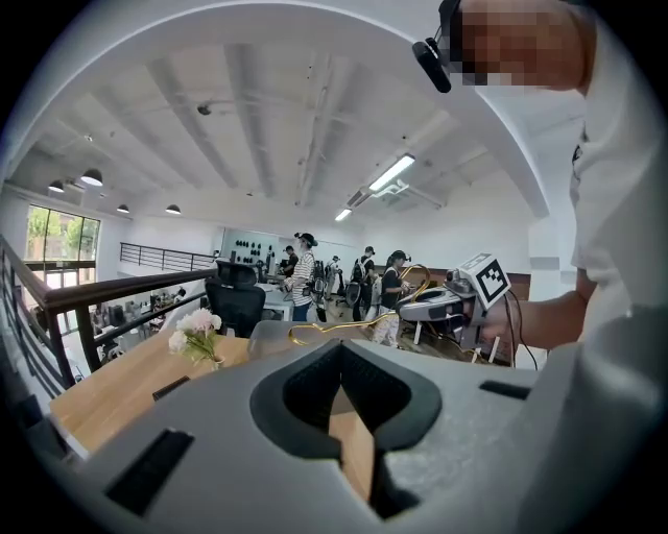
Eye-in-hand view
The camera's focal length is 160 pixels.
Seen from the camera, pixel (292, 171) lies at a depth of 387 cm.
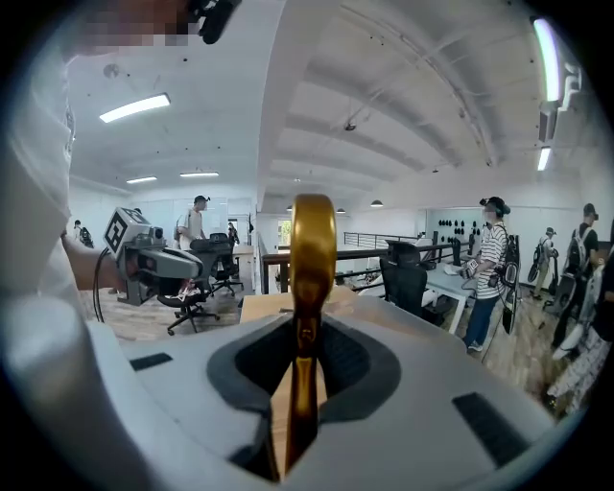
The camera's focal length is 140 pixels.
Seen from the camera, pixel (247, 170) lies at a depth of 496 cm.
